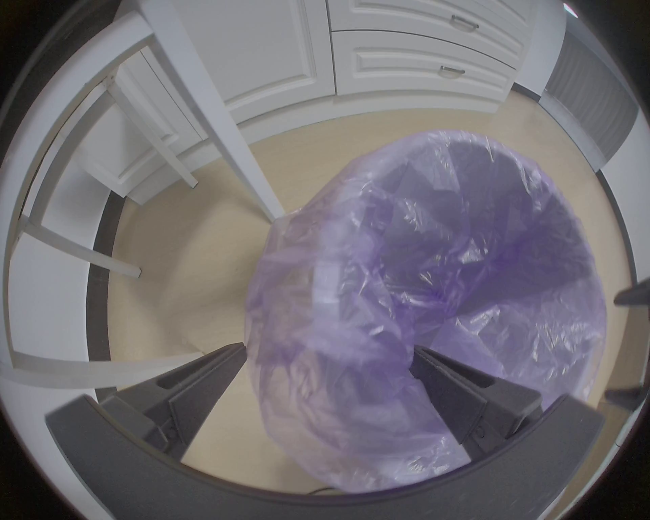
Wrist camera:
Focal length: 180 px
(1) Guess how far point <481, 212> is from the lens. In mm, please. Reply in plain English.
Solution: From the viewpoint of this photo, point <481, 212> is 130 mm away.
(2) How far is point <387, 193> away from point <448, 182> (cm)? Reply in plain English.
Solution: Point <387, 193> and point <448, 182> sit about 6.6 cm from each other.
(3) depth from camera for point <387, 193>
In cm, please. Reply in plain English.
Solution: The z-distance from the camera to point <387, 193> is 9.8 cm.
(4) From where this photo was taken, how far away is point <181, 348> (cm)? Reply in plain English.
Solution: In this image, the depth of point <181, 348> is roughly 30.0 cm.
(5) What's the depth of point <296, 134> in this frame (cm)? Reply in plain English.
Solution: Measured from the camera, point <296, 134> is 45.5 cm away.
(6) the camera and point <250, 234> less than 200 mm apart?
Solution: no
